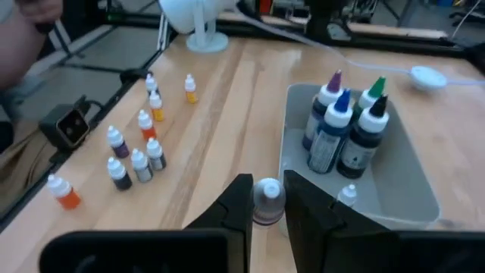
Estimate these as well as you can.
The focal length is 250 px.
Question: Suppose the small white-capped bottle near (144, 171) is to be moved into the blue-tipped bottle near (332, 130)'s column of the photo. Is the needed shift toward the left?
Answer: no

Question: If a crop mistakenly cut the small white-capped bottle near (144, 171) out of the photo, which half was removed, left or right?
Answer: left

Question: Applying a synthetic depth-of-field filter focused right near the lens, which would lose less detail, the small food coloring bottle near (61, 189) or the white lamp?
Answer: the small food coloring bottle

Question: Would the white lamp lead if the small white-capped bottle near (144, 171) and the white lamp got reeled in toward the camera together?
Answer: no

Question: After rotating the photo 90 degrees counterclockwise, is the small food coloring bottle near (61, 189) lower or higher than the white lamp?
Answer: lower

Question: To keep a tool well away from the white lamp, on which side of the blue-tipped bottle near (332, 130) should it wait, right or left in the image?
Answer: right

